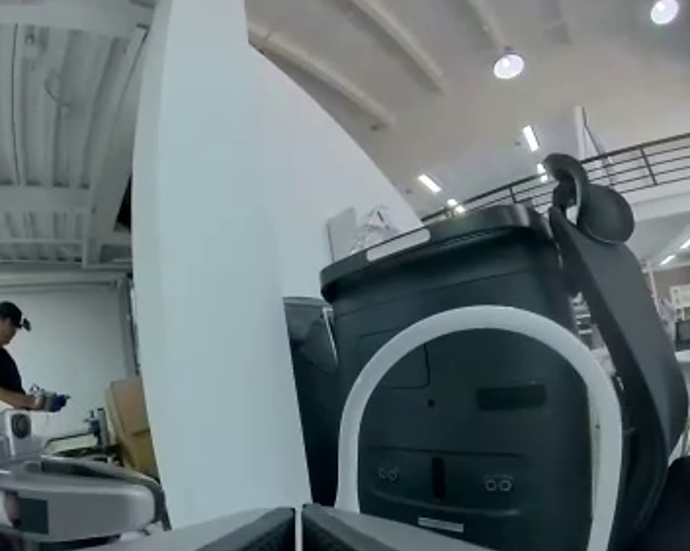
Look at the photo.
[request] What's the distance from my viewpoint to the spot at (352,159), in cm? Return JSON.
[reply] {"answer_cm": 287.5}
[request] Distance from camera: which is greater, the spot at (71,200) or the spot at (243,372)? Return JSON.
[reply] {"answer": "spot at (71,200)"}
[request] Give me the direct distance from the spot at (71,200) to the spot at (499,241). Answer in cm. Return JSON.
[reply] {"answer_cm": 294.4}
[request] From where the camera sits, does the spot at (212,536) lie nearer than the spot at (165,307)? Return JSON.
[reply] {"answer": true}
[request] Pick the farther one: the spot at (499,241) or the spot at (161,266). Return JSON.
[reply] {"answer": "spot at (499,241)"}
